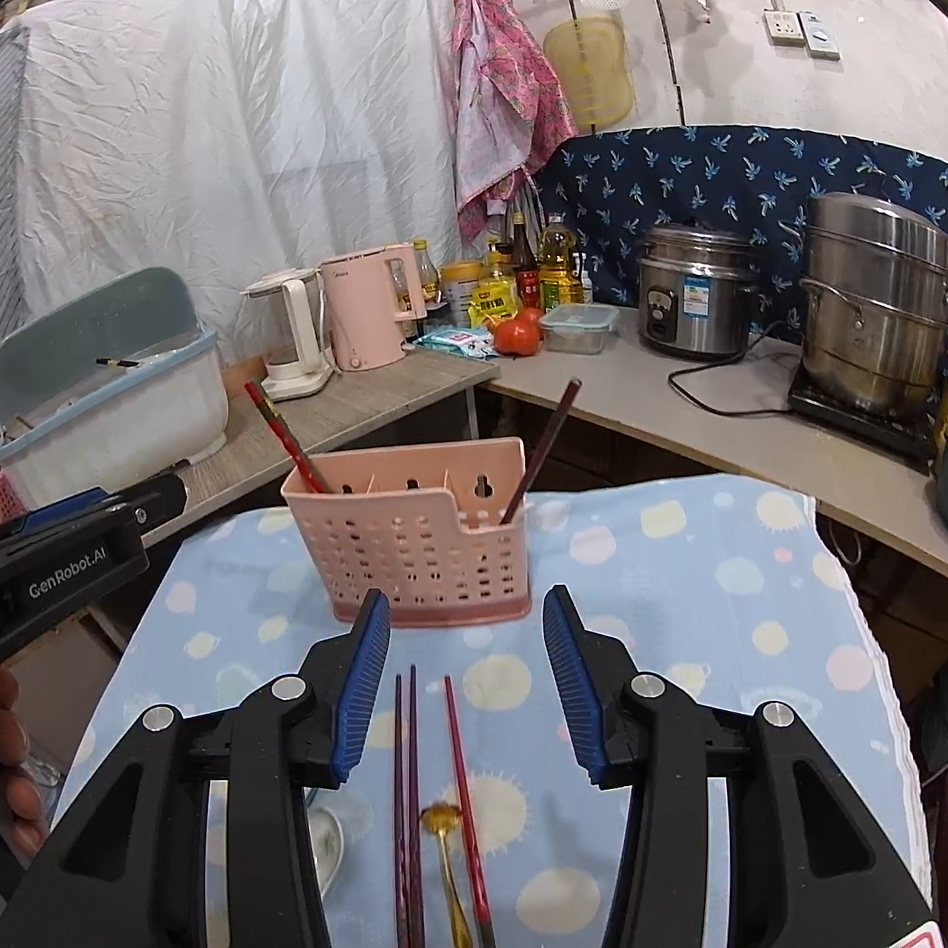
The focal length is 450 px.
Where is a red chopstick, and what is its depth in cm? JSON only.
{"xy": [289, 438], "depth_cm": 35.7}
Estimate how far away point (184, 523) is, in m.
0.504
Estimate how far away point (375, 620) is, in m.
0.107
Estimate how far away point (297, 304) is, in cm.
68.5
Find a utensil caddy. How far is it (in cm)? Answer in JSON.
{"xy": [416, 537], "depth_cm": 33.5}
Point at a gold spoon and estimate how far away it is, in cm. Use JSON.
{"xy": [445, 854], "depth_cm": 22.4}
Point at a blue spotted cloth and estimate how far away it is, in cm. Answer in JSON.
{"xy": [719, 584], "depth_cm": 36.4}
